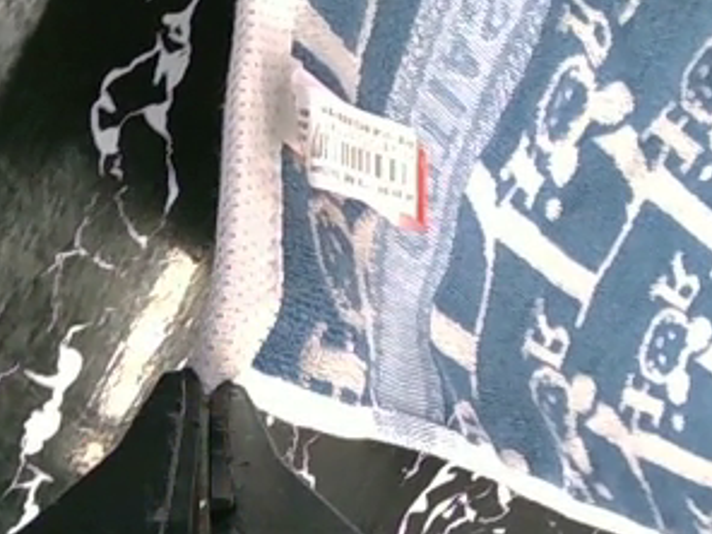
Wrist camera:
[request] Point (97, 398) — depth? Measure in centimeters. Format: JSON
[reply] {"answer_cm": 22.0}
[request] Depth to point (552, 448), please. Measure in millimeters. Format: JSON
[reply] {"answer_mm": 306}
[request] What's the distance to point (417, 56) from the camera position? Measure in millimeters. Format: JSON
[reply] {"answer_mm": 224}
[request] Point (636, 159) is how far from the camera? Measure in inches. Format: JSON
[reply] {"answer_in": 11.4}
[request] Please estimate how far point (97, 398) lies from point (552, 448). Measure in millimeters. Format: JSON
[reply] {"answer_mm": 152}
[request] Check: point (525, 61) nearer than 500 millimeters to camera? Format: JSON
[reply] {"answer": true}
